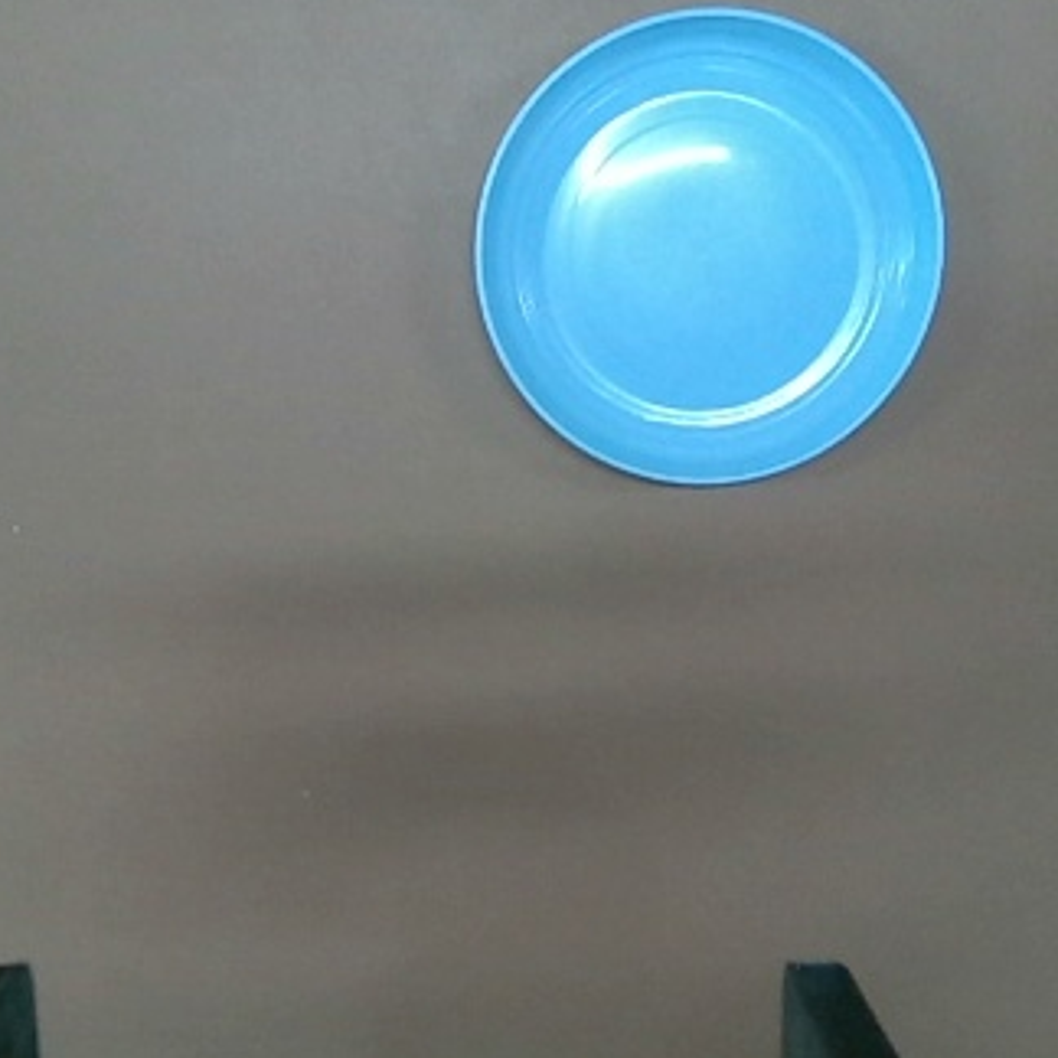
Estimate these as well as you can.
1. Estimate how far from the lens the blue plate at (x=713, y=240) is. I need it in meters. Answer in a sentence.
The blue plate at (x=713, y=240) lies at roughly 0.550 meters from the camera.
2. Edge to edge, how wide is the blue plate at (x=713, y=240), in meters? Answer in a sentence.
The true width of the blue plate at (x=713, y=240) is 0.195 meters.
